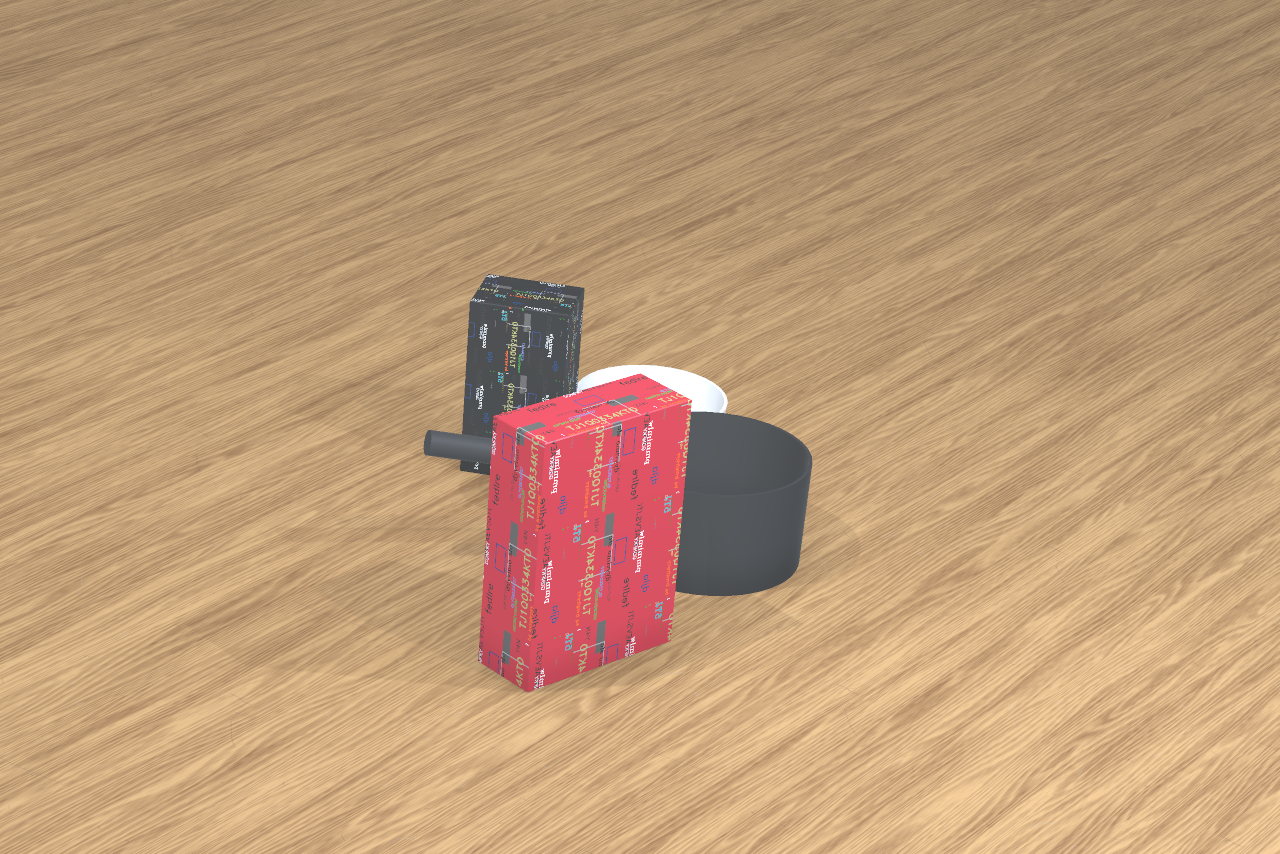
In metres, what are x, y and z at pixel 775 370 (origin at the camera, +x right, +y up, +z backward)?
(0.131, 0.055, -3.452)

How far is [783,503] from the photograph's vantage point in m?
3.00

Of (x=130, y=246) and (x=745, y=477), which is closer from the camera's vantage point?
(x=745, y=477)

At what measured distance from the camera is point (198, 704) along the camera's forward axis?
2775 millimetres

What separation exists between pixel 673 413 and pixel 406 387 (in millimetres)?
579

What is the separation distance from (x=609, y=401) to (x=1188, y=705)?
21.11 inches

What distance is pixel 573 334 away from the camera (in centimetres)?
315.1

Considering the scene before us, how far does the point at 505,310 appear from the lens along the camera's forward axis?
3122mm

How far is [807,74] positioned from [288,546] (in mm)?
1433

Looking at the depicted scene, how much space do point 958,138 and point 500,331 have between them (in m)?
1.11

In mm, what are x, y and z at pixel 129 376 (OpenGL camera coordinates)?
(-477, 47, -3327)

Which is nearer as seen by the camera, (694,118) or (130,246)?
(130,246)

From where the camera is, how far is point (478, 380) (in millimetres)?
3154

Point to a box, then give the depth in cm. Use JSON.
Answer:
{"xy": [583, 530], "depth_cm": 280.5}

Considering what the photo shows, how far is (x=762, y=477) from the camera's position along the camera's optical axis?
312.3 centimetres

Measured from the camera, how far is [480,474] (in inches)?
125.61

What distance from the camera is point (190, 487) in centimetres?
312.3

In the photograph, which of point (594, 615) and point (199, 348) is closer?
point (594, 615)
